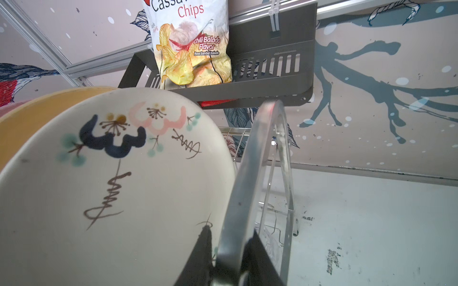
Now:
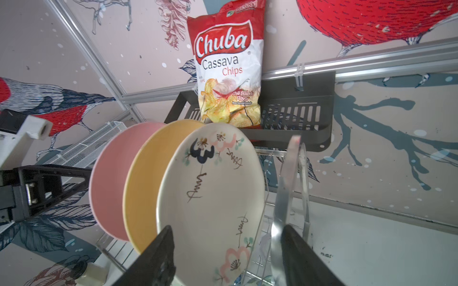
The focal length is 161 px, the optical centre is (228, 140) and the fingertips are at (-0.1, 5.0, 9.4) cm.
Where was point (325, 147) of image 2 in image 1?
[306, 100]
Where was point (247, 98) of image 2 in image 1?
[212, 47]
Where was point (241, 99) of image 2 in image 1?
[205, 47]
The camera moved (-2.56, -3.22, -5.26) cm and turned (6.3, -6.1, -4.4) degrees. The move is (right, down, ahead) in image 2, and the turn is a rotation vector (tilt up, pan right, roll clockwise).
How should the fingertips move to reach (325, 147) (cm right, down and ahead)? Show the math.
Match in image 1: (306, 100)
Lens distortion: small, but non-square pixels can throw off triangulation
Depth ≈ 27.9 cm
Right of the camera = (x − centre x) × depth / focal length = (325 − 228) × 27.9 / 161 = 16.8 cm
Down from the camera = (y − centre y) × depth / focal length = (147 − 140) × 27.9 / 161 = 1.2 cm
From the fingertips = (right, down, depth) − fingertips = (16.8, 1.2, 27.9) − (-0.1, 5.0, 9.4) = (16.9, -3.8, 18.5) cm
Would the fingertips close on that exact spot? no
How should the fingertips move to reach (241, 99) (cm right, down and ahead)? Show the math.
Match in image 1: (205, 47)
Lens distortion: small, but non-square pixels can throw off triangulation
Depth ≈ 32.5 cm
Right of the camera ≈ 2.7 cm
Down from the camera ≈ -7.9 cm
From the fingertips = (right, down, depth) − fingertips = (2.7, -7.9, 32.5) − (-0.1, 5.0, 9.4) = (2.8, -12.9, 23.1) cm
Would the fingertips close on that exact spot? no
